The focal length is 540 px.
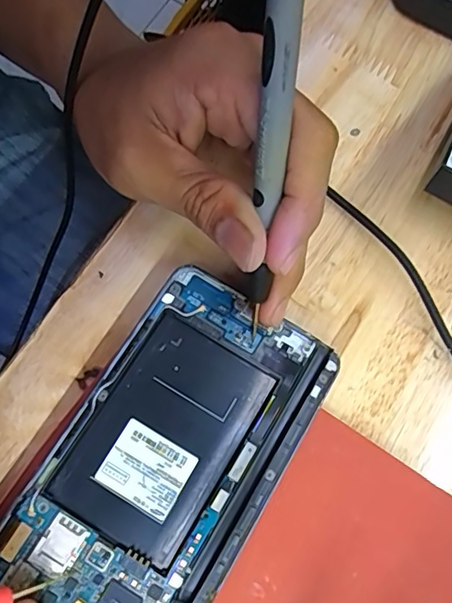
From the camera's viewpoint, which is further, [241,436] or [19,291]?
[19,291]

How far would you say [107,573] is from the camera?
0.191m

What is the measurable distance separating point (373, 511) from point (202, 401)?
0.252 feet

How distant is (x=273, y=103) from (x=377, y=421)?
133mm

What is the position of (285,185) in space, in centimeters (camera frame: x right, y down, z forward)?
(1.9, -3.7, 17.0)

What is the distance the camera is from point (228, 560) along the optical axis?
193mm

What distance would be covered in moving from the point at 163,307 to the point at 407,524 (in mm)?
125

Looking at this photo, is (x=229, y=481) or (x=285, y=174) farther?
(x=229, y=481)

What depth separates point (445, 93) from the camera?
262mm

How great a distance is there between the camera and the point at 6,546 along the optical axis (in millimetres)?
193

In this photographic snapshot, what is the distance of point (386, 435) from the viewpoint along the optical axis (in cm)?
21.8

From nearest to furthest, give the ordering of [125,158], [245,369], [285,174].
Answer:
[285,174]
[125,158]
[245,369]

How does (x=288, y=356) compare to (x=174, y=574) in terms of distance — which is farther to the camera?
(x=288, y=356)

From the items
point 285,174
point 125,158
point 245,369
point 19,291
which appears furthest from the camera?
point 19,291

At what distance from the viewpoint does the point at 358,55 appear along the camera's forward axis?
26.9 cm

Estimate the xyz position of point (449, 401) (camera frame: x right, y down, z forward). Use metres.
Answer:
(0.094, 0.042, 0.222)

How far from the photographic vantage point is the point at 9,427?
21.7 centimetres

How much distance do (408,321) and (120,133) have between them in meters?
0.140

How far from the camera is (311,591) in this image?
0.638 ft

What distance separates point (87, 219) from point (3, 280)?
0.245 ft

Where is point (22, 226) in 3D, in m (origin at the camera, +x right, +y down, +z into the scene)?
(-0.135, -0.050, 0.366)

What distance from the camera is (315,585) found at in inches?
7.68
